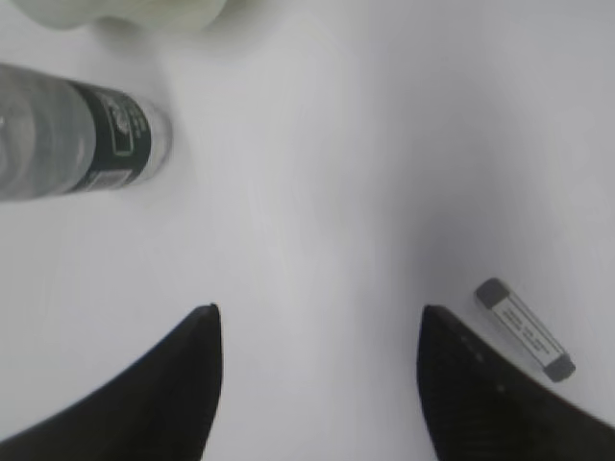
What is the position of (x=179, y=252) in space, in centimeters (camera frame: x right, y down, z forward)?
(-7.9, 2.4, 29.3)

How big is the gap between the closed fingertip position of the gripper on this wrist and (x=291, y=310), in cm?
17.2

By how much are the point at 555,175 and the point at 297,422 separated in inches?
8.32

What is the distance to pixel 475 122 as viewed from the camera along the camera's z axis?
0.26m

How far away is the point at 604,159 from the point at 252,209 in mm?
197

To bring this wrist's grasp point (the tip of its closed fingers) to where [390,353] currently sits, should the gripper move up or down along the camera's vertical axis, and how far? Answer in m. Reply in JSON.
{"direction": "down", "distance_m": 0.049}

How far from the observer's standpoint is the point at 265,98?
27.4cm

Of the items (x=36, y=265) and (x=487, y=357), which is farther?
(x=36, y=265)

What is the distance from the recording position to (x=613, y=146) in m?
0.26

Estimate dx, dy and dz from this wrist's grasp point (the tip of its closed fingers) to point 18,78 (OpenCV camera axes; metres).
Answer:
(-0.108, -0.085, 0.054)

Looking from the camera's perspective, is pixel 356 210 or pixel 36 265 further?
pixel 36 265

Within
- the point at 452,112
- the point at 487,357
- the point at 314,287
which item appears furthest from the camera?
the point at 314,287

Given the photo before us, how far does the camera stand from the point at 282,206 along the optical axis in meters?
0.28

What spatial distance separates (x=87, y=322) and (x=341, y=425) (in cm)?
17.4

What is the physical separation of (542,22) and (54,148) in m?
0.24

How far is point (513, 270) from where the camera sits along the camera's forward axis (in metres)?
0.27

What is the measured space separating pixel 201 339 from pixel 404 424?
230 millimetres

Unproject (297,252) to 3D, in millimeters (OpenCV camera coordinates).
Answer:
(-6, 23, 284)

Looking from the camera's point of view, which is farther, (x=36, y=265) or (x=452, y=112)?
(x=36, y=265)

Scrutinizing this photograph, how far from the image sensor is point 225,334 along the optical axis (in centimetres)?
29.6

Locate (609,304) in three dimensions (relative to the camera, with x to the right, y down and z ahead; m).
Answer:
(0.169, 0.051, 0.266)

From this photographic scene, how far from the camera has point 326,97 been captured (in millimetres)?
270

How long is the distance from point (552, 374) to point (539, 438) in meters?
0.23

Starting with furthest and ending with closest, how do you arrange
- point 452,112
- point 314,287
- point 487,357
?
point 314,287 > point 452,112 > point 487,357

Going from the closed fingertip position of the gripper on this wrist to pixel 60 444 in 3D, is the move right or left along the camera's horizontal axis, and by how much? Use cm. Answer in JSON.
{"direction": "left", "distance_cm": 3.6}

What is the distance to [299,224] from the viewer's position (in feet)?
0.92

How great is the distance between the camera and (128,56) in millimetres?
281
